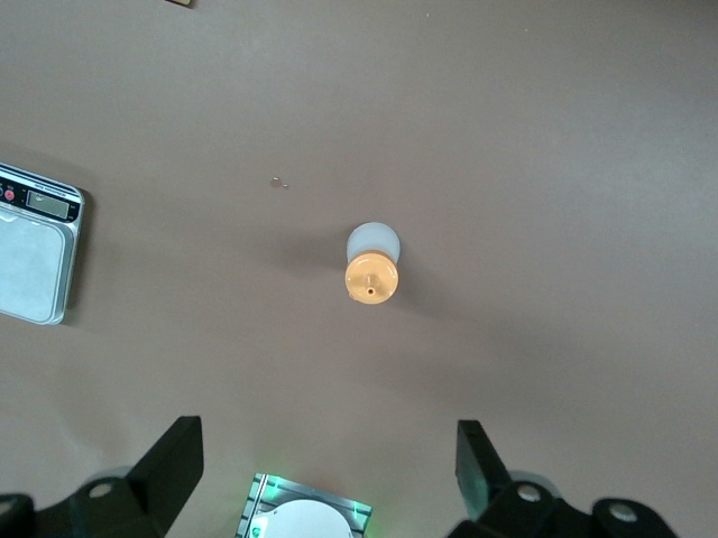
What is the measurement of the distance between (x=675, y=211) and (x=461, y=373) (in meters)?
0.36

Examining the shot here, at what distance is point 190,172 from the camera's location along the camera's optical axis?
0.57 m

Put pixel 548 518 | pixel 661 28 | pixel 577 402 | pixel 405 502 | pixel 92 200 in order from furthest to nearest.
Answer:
pixel 405 502 > pixel 577 402 > pixel 92 200 > pixel 661 28 > pixel 548 518

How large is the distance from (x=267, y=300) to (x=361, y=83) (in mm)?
315

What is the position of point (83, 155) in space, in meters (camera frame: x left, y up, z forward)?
(0.370, 0.154, 0.571)

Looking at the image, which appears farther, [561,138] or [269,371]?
[269,371]

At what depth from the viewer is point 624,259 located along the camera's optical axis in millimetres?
582

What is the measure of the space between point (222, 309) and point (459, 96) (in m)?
0.43

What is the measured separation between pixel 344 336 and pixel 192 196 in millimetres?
284

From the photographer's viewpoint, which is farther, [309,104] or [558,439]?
[558,439]

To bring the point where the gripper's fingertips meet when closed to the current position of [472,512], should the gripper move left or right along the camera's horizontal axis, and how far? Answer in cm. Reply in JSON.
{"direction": "right", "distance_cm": 4.4}

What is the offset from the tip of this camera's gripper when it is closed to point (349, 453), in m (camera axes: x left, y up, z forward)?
(0.009, -0.223, 0.506)

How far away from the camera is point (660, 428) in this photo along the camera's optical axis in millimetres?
642

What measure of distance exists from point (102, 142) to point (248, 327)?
31.3 centimetres

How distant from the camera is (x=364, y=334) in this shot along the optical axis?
2.036 ft

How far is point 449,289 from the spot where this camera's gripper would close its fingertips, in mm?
457

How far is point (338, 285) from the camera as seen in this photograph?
0.60m

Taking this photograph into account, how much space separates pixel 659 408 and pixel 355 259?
53.3cm

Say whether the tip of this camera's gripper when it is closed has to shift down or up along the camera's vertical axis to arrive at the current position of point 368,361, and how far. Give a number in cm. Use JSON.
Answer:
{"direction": "down", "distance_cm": 7.2}

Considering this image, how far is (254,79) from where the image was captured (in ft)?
1.77

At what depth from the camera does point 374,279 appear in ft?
1.42

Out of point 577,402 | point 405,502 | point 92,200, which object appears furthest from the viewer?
point 405,502

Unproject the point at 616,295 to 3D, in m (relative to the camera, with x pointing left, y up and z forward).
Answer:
(-0.351, -0.034, 0.594)

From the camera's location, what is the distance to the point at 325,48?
1.739 ft

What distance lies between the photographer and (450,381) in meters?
0.64

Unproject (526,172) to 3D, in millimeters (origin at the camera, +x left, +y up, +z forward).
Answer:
(-213, 128, 558)

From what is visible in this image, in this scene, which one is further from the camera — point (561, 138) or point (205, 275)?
point (205, 275)
